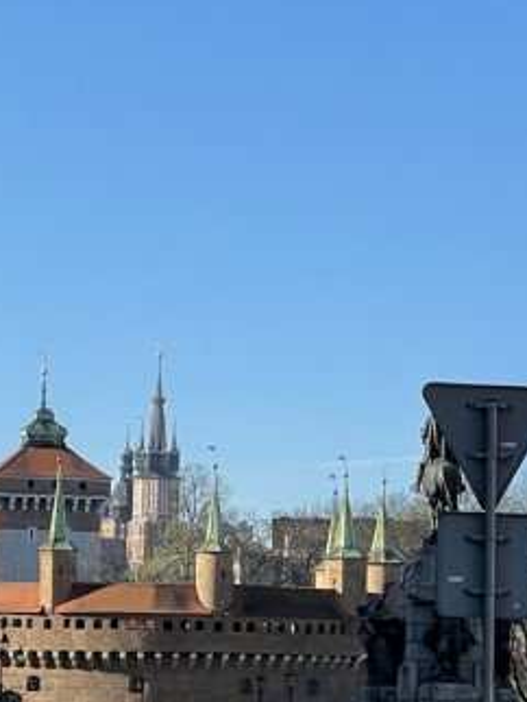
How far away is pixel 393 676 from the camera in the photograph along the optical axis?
68702mm

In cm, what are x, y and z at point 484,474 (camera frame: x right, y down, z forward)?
(127, 70, 1519)

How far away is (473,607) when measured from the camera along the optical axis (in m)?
15.3

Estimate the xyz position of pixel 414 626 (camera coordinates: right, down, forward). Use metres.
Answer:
(3.70, 6.74, 64.67)

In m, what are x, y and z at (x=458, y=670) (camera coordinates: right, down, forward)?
(4.80, 7.85, 64.93)

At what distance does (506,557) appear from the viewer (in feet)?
50.6

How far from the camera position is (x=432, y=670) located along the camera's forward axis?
213 ft

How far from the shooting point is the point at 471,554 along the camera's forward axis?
1533 cm

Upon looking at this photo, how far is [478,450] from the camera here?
50.0 feet

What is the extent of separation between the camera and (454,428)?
49.9 feet

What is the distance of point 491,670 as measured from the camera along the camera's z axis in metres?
15.2

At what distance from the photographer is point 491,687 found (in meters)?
15.2

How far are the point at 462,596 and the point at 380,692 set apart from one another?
5387 cm
